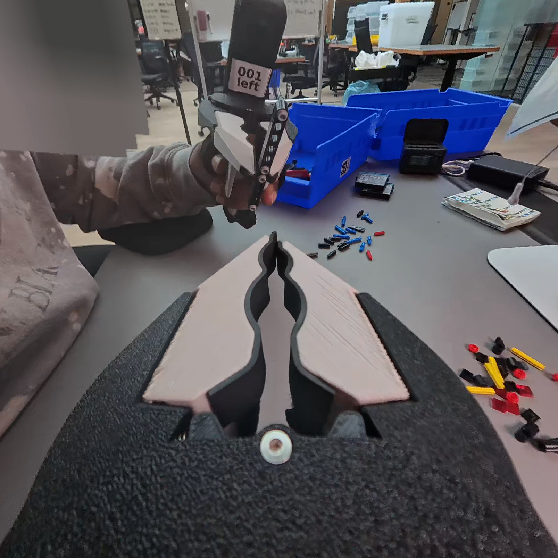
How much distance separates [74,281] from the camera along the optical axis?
0.966 feet

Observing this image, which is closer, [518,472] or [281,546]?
[281,546]

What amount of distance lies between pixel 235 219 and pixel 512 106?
5.462 meters

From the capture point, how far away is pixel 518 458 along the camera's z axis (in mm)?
191

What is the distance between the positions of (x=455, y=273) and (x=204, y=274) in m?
0.300

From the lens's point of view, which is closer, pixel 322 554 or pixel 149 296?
pixel 322 554

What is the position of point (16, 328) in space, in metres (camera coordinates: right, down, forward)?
(-0.199, 0.036, 0.214)

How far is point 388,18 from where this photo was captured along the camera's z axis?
11.082 ft

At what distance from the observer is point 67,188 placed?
0.334 metres

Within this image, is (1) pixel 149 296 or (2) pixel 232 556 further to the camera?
(1) pixel 149 296

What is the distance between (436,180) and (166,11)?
7.555ft

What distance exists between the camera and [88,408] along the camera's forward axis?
2.49 inches

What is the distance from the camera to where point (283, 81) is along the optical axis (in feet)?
12.147

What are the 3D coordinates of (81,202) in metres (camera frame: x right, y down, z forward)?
(-0.248, -0.098, 0.347)

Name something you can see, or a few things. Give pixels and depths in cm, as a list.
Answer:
- booklet [490, 208]: 41.8 cm
- beam [270, 146]: 16.9 cm

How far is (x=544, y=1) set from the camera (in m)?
3.464

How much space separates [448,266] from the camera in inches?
13.32

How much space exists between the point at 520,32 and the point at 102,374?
6.276m
